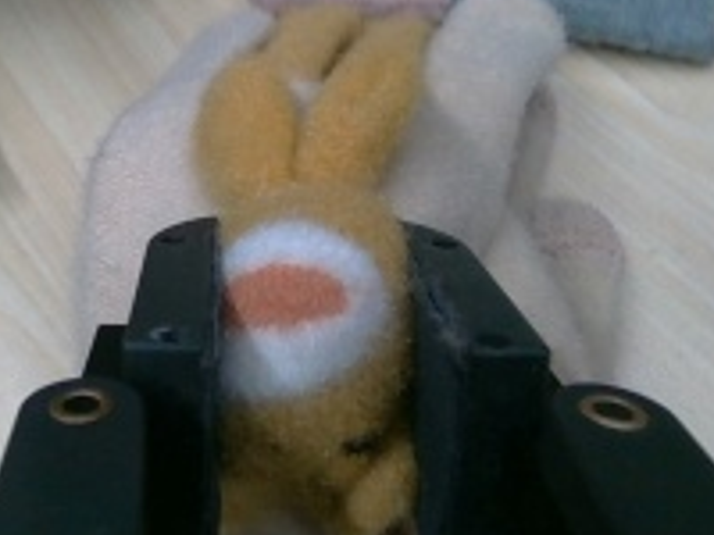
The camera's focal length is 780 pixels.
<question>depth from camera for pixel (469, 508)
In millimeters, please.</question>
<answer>About 77 millimeters from the camera.</answer>
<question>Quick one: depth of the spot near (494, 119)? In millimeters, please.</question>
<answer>It's 153 millimeters away.</answer>
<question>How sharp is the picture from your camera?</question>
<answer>Soft and slightly blurry</answer>
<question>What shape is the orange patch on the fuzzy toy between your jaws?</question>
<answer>Roughly oval</answer>
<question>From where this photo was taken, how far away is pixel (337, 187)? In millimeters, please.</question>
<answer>It's roughly 94 millimeters from the lens.</answer>
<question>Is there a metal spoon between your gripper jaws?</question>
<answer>No, a fuzzy golden-brown toy is between them.</answer>
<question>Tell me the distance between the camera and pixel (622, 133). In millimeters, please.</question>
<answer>Roughly 194 millimeters from the viewpoint.</answer>
